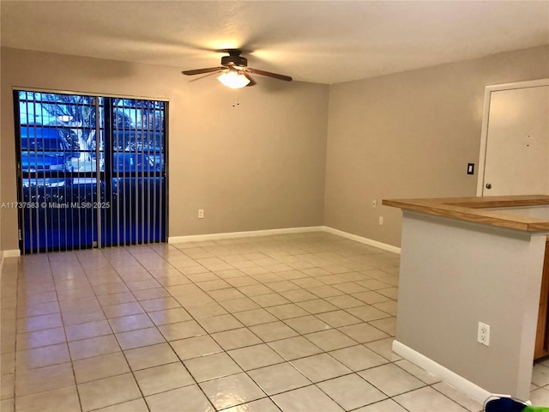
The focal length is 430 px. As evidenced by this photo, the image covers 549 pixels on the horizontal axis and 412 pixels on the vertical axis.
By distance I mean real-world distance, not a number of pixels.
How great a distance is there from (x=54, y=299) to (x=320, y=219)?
415cm

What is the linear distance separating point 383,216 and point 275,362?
3.48 metres

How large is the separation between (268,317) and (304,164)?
355cm

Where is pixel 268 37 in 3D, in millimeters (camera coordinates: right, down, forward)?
(-57, -1490, 3783)

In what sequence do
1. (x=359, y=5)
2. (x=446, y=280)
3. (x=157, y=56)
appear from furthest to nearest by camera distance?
(x=157, y=56) > (x=359, y=5) > (x=446, y=280)

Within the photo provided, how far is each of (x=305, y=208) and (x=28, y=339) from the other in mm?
4427

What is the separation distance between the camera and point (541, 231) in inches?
75.9

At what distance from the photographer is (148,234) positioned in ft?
18.4

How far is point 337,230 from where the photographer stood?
653 centimetres

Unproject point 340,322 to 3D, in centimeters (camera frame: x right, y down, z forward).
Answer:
(50, 88, 324)

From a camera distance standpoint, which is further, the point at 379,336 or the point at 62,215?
the point at 62,215

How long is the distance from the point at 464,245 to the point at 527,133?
2306 millimetres

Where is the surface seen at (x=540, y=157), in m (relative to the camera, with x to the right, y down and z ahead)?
(2.40, -0.44, 3.85)

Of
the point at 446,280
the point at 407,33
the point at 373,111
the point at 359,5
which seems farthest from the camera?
the point at 373,111

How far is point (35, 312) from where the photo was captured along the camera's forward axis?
3.25 metres

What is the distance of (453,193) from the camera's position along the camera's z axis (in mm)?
4703

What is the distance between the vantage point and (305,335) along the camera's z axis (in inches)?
118

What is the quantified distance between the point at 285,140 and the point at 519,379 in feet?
15.4

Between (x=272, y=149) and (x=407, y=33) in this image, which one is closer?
(x=407, y=33)

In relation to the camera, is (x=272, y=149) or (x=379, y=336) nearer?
(x=379, y=336)

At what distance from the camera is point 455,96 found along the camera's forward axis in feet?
15.2

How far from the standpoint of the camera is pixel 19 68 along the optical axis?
4602 mm

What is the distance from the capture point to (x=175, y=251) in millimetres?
5250
